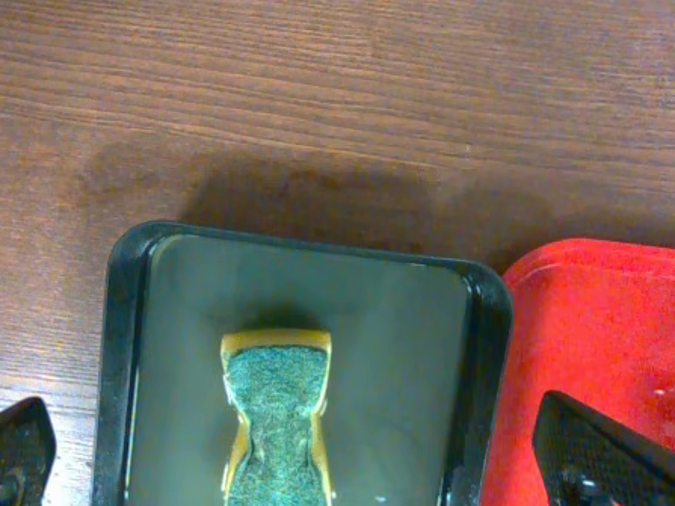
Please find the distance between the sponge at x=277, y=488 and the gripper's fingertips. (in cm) 17.3 cm
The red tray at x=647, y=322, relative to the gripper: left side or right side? right
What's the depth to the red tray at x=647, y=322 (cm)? 26.3 cm
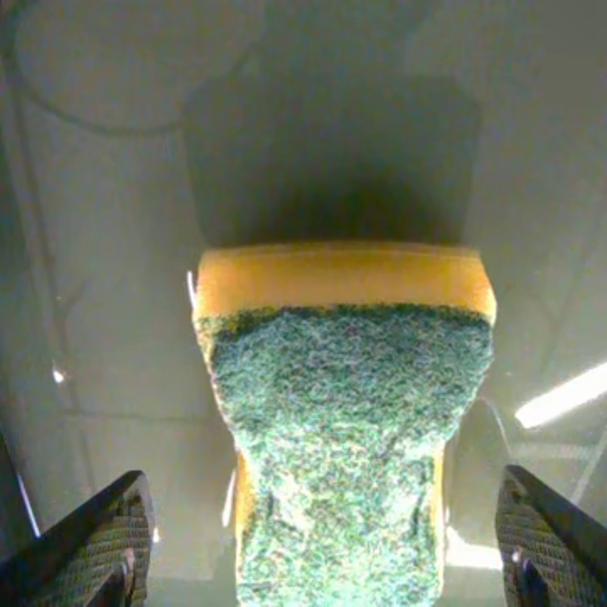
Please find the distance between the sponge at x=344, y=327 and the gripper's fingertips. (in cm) 3.0 cm
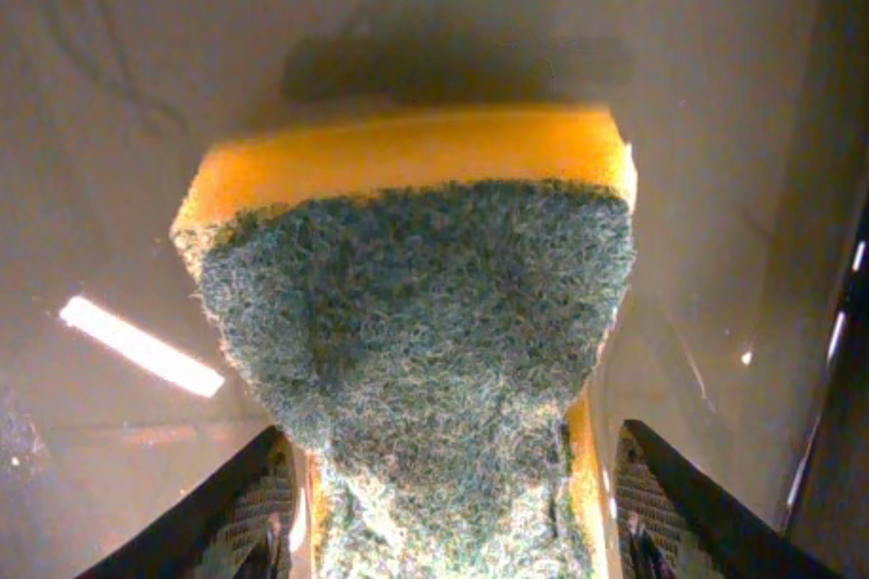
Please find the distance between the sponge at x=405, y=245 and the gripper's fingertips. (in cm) 4.2 cm
